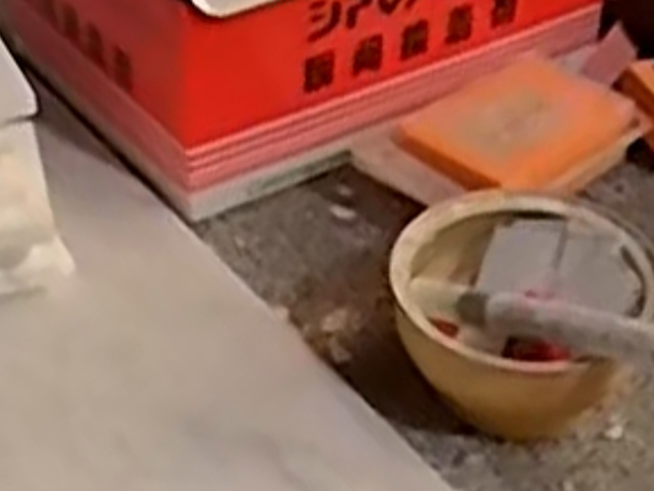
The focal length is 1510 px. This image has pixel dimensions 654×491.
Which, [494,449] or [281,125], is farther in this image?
[281,125]

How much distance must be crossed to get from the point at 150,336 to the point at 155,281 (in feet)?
0.108

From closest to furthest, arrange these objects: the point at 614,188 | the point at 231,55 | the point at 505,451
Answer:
the point at 505,451 < the point at 231,55 < the point at 614,188

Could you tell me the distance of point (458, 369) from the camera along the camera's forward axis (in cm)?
53.7

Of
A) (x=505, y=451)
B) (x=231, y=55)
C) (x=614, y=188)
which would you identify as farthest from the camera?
(x=614, y=188)

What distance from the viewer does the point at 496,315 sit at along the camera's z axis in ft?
1.792

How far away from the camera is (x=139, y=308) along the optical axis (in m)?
0.594

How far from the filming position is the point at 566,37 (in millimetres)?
747

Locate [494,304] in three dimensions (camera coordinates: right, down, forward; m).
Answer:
(0.061, 0.021, 0.547)

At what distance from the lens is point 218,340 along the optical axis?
1.894ft

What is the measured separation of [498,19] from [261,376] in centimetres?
24.3

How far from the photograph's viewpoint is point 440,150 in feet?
2.172

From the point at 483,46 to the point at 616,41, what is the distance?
7.0 centimetres

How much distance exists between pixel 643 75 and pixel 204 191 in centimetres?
21.3

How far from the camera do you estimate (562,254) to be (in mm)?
582

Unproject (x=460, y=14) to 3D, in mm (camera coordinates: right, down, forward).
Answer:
(62, -107, 697)

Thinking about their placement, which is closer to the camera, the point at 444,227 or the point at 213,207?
the point at 444,227

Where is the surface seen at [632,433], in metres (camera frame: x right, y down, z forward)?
(0.114, 0.070, 0.565)

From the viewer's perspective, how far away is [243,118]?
651 millimetres

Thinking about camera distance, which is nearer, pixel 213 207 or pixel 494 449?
pixel 494 449

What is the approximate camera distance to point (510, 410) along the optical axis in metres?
0.531

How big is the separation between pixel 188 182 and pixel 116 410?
13.5 centimetres

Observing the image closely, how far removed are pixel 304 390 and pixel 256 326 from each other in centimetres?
3.7
